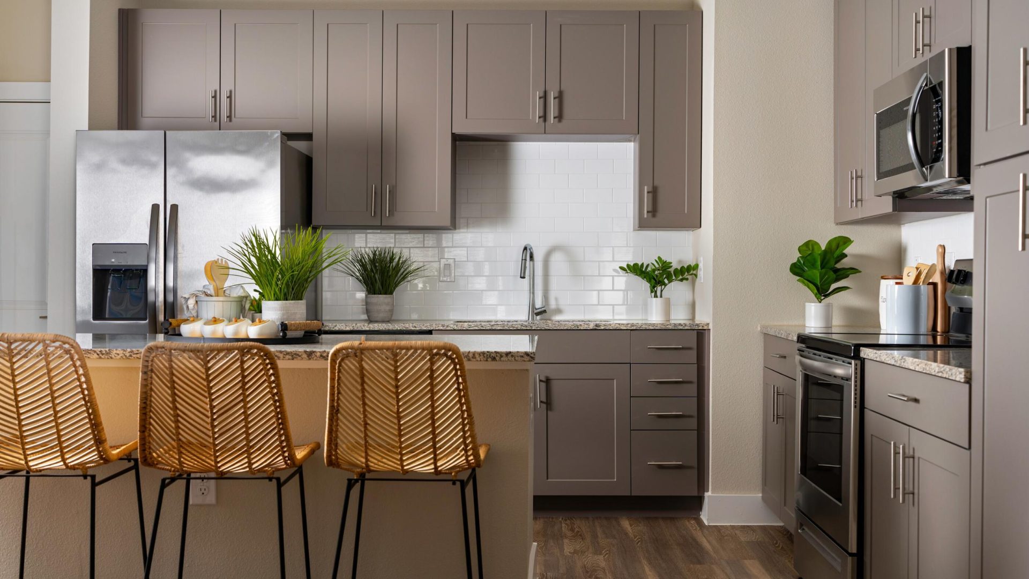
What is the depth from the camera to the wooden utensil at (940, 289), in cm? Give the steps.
Edges: (938, 244), (942, 333)
True span parallel to the image plane ≈ 36.1 cm
Span in the image = sqrt((942 - 938)^2 + (333 - 244)^2) = 89 px
Focal length ≈ 710 px
Depth = focal length * true span / span in the image = 710 * 36.1 / 89 = 288.0 cm
